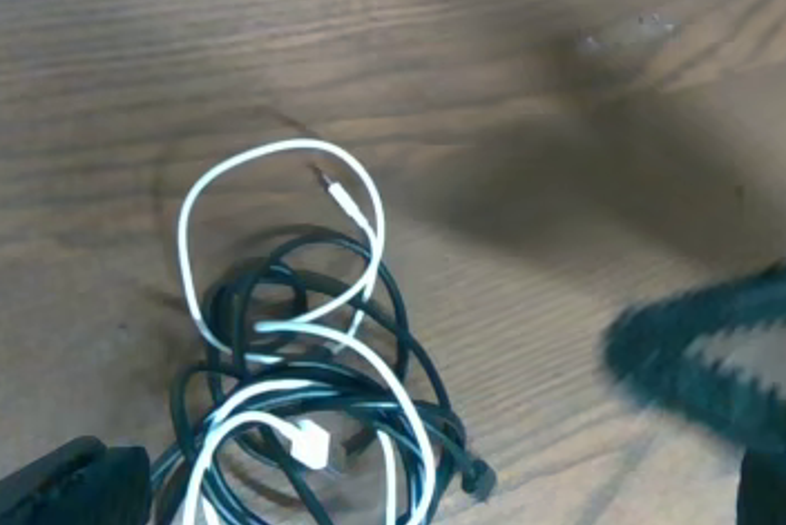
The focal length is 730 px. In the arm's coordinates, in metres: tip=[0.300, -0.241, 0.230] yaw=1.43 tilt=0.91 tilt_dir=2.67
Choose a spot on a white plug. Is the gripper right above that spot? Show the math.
White plug: pixel (311, 441)
Spot straight below the gripper: (229, 508)
Gap right in the image: about 0.031 m
Gap up in the image: about 0.029 m
Image right, in the arm's axes = (cos(yaw), sin(yaw)) = (cos(1.43), sin(1.43)) = (0.140, 0.990)
Image up, in the arm's axes = (-sin(yaw), cos(yaw)) = (-0.990, 0.140)
Move = gap right * image right + gap up * image up = 0.031 * (0.140, 0.990) + 0.029 * (-0.990, 0.140) = (-0.024, 0.035) m
New position = tip + move = (0.300, -0.241) + (-0.024, 0.035) = (0.276, -0.206) m
Distance to move = sqrt((-0.024)^2 + 0.035^2) = 0.042 m
Lined up (within 0.02 m)? 0.042 >= 0.02, so no
